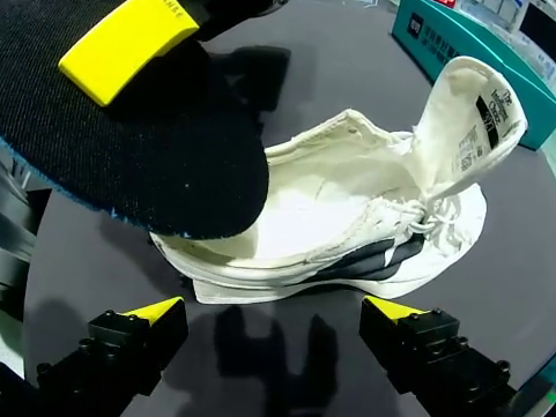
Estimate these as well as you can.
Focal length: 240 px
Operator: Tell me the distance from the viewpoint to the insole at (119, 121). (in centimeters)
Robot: That's 5.6 cm.
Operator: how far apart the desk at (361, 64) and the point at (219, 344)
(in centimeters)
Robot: It's about 45.4 cm.
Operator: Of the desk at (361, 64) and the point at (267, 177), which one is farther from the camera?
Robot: The desk at (361, 64) is further away.
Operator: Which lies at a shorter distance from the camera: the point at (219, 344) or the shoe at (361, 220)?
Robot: The shoe at (361, 220).
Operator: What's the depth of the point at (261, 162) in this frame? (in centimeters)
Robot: It's roughly 11.3 cm from the lens.
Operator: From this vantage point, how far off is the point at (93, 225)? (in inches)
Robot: Its depth is about 8.4 in.
